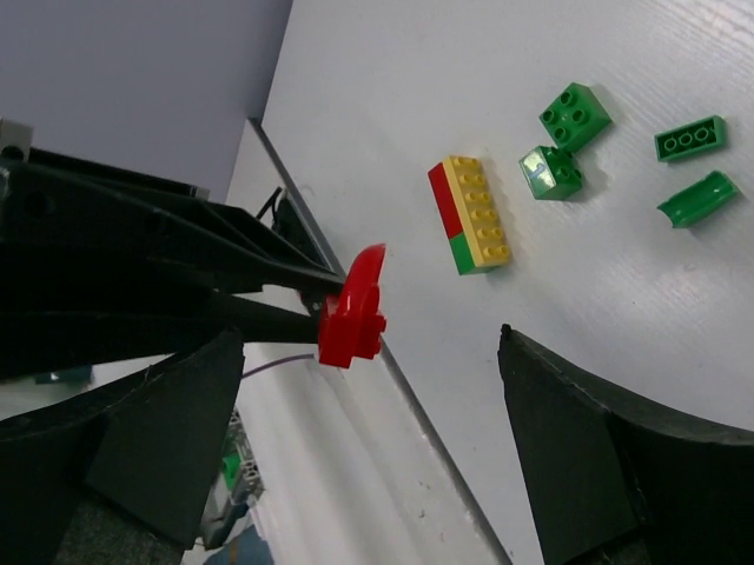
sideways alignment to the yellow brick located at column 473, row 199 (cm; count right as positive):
7.3
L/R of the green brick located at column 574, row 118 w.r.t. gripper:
right
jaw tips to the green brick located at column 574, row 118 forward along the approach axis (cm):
19.2
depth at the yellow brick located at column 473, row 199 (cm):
36.9
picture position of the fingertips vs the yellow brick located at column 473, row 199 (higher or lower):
lower
